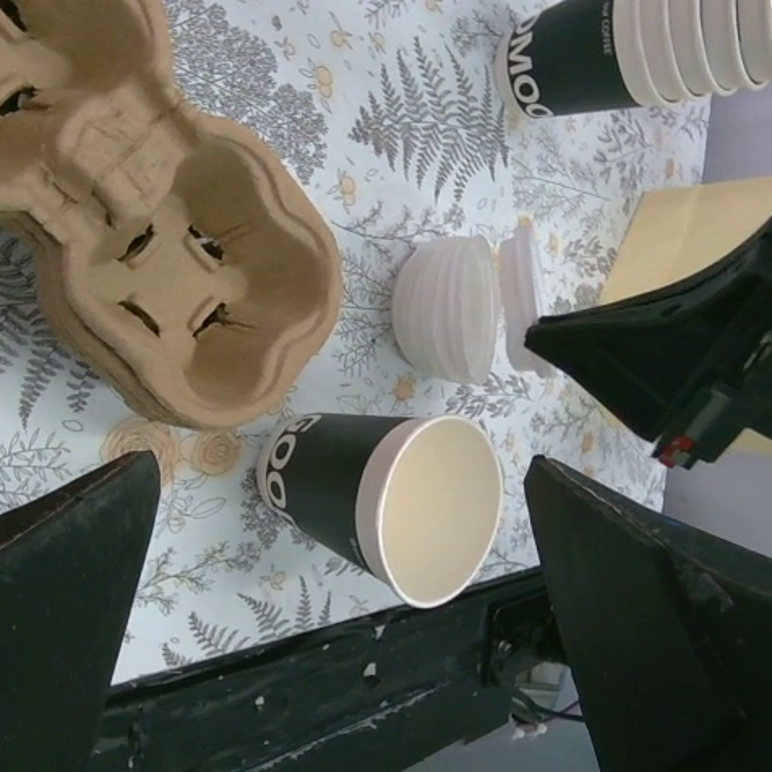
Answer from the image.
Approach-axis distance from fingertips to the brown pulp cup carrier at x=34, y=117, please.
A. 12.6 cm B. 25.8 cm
A

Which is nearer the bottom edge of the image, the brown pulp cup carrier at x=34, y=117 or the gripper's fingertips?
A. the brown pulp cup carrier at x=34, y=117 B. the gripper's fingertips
B

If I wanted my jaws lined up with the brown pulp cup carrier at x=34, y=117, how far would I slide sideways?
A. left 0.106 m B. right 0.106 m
A

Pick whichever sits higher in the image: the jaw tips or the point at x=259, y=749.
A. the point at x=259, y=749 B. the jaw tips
B

